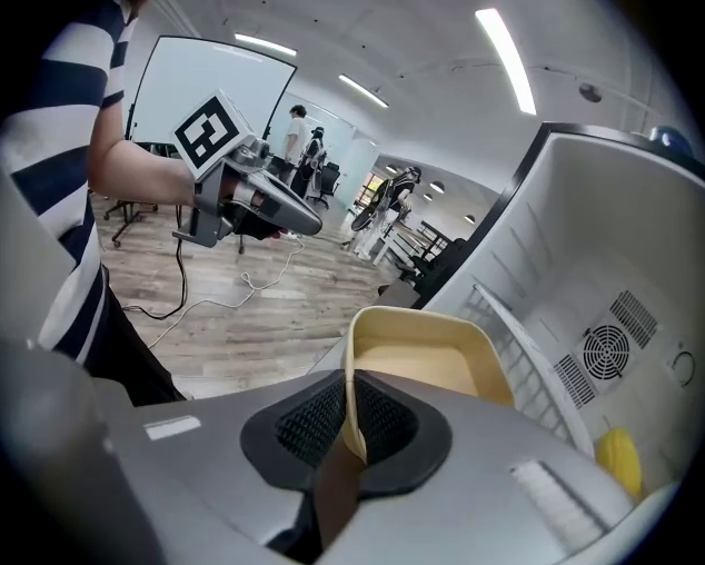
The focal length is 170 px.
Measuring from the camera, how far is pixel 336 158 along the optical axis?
13.055 feet

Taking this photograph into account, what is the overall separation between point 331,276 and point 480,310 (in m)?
1.78

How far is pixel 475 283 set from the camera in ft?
0.68

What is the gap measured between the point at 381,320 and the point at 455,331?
3.40 inches

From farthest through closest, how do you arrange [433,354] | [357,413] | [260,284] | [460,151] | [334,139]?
[334,139] → [460,151] → [260,284] → [433,354] → [357,413]

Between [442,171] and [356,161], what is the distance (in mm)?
2475

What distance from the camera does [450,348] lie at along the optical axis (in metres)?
0.16

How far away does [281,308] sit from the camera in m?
1.27

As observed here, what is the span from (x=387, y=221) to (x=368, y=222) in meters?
0.27

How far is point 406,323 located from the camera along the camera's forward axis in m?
0.15

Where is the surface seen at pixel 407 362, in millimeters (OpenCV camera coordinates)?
(53, 76, 149)

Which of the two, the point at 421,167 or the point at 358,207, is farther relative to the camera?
the point at 358,207

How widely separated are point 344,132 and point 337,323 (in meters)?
4.84

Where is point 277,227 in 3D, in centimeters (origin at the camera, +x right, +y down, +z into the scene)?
(-10.2, -7.5, 21.2)

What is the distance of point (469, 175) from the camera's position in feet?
7.73

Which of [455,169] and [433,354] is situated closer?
[433,354]

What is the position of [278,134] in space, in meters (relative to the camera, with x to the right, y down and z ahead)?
(-1.624, -3.273, 2.799)

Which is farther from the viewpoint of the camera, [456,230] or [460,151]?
[456,230]

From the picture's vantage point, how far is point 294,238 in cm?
220.8

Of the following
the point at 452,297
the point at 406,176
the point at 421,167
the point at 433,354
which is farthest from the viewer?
the point at 421,167

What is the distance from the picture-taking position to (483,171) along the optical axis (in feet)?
7.08

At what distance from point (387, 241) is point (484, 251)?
8.438ft

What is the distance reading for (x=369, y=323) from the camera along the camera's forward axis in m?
0.14
